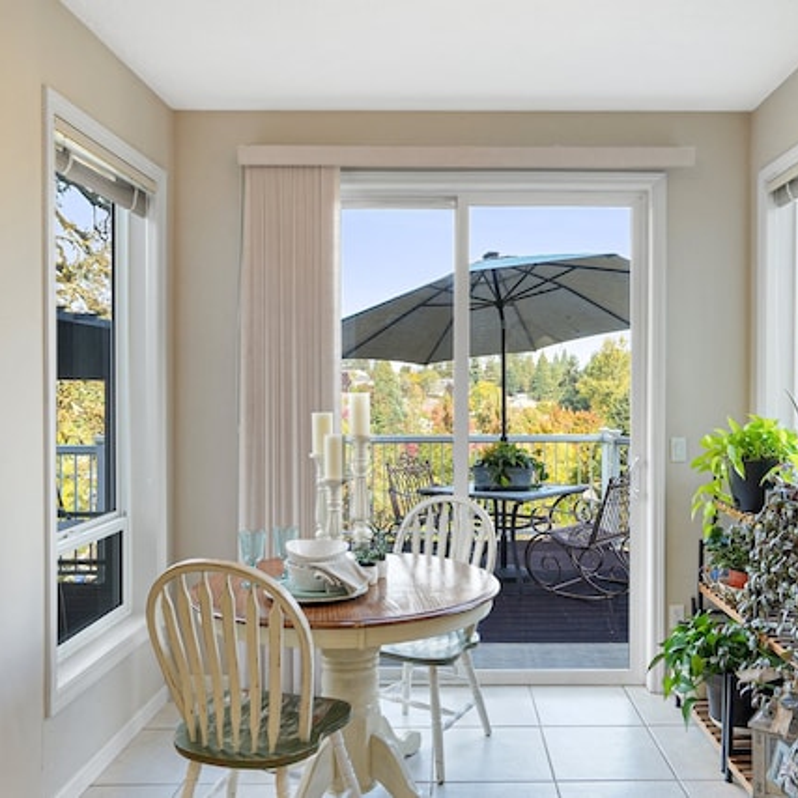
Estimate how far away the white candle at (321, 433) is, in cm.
261.9
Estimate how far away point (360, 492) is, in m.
2.648
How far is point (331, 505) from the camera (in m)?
2.676
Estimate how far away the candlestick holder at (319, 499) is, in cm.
290.6
